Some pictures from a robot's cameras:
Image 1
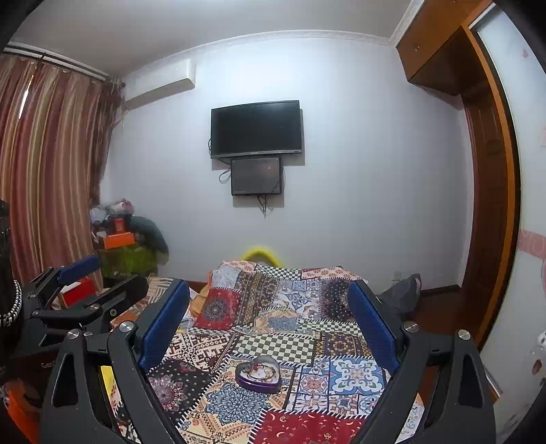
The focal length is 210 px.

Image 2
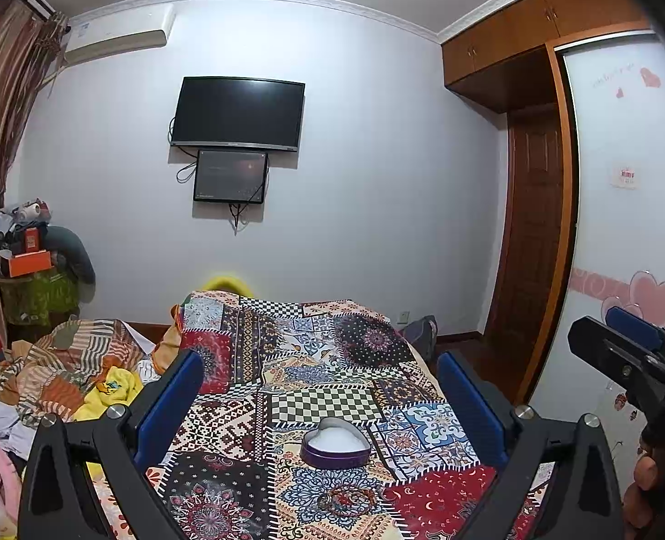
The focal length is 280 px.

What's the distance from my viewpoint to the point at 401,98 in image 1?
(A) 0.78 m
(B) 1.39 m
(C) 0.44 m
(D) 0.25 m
(B)
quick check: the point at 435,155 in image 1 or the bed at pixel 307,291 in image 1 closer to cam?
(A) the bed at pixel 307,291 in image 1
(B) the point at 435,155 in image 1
(A)
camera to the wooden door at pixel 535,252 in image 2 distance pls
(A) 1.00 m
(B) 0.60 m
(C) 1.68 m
(C)
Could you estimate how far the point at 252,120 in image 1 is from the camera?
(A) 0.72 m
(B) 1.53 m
(B)
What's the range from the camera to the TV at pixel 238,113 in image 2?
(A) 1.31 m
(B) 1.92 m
(A)
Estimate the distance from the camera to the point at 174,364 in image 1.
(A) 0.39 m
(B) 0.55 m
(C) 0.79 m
(A)
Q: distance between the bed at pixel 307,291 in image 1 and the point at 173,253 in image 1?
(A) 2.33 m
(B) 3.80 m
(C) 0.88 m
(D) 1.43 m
(D)
